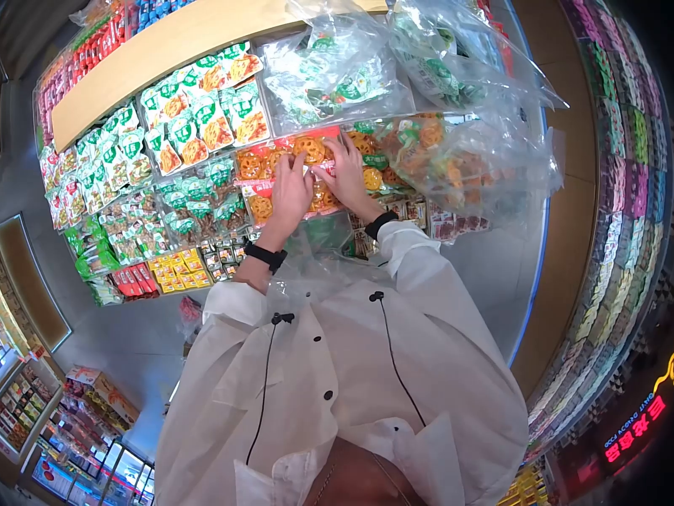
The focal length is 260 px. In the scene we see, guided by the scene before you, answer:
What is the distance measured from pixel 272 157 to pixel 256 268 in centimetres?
28.0

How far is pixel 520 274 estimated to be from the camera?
1.667 meters

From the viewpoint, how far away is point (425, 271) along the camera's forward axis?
1.309 feet

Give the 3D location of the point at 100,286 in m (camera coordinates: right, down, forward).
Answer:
(-1.118, 0.168, 0.835)

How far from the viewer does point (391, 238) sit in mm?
469

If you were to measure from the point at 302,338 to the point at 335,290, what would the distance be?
6.36 inches

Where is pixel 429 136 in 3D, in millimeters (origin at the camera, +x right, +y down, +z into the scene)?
(195, -236, 466)

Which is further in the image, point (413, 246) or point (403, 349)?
point (413, 246)

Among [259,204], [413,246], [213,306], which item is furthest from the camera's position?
[259,204]

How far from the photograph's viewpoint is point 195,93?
37.2 centimetres

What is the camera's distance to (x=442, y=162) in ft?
1.581

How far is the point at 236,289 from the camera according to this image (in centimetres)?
37.8

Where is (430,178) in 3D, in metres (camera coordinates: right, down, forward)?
(0.202, -0.157, 0.510)

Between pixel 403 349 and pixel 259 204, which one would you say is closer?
pixel 403 349

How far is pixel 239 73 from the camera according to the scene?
0.359 metres

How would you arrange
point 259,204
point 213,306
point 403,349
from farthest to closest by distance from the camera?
point 259,204, point 213,306, point 403,349

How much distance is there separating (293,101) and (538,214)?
6.261 feet

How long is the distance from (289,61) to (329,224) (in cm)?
50.9

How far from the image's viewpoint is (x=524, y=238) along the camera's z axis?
1.510m

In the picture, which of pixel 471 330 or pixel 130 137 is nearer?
pixel 471 330

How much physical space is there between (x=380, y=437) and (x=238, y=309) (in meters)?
0.277

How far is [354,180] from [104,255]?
3.009 feet

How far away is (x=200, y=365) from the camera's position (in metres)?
0.279
